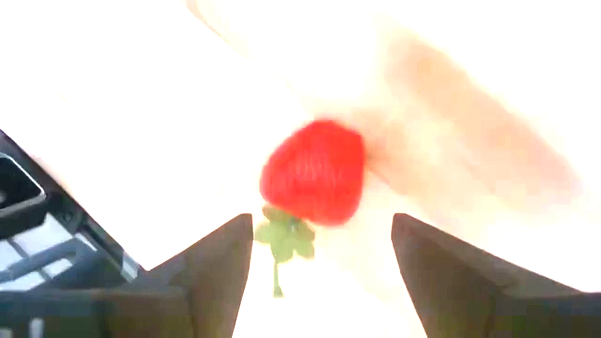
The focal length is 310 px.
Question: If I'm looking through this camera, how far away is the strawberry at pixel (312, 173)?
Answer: Roughly 4.3in

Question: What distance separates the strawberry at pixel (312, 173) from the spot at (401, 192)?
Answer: Roughly 1.8in

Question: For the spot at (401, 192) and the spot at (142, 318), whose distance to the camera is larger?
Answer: The spot at (401, 192)

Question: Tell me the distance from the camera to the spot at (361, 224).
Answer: Roughly 5.6in

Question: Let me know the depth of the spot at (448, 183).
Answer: Roughly 4.9in

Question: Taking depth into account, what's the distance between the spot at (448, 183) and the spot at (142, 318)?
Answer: Roughly 4.6in

